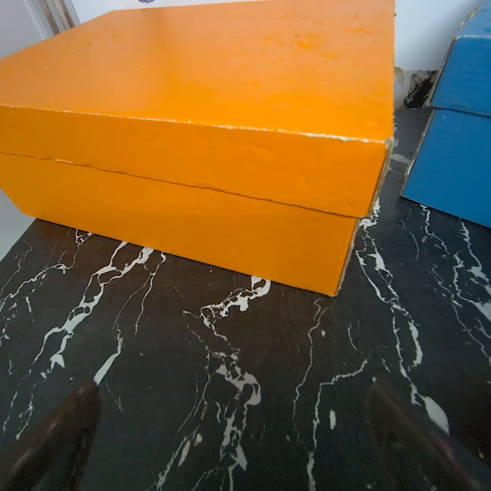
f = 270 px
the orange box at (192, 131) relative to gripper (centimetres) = left by 2 / up by 7 / forward by 9
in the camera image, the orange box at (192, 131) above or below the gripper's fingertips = above
